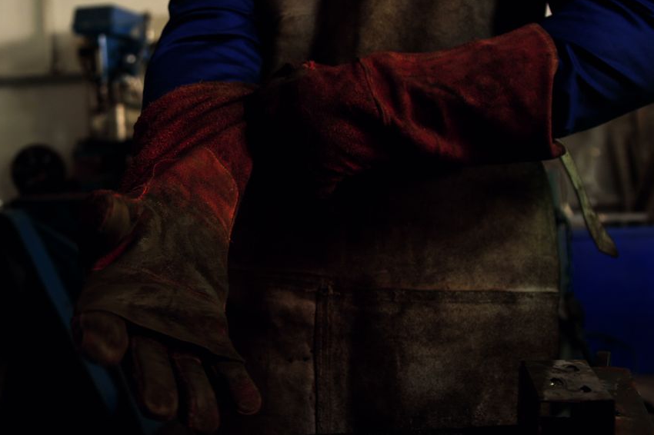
(1) Edge to edge, how wide is the blue machine head near <115, 38>, in metres?
Solution: 0.23
(2) how far between the blue machine head near <115, 38> and the leather welding glove near <412, 109>
(in metres)
Solution: 2.20
(3) Which one's further back, the leather welding glove near <412, 109> or the blue machine head near <115, 38>?
Solution: blue machine head
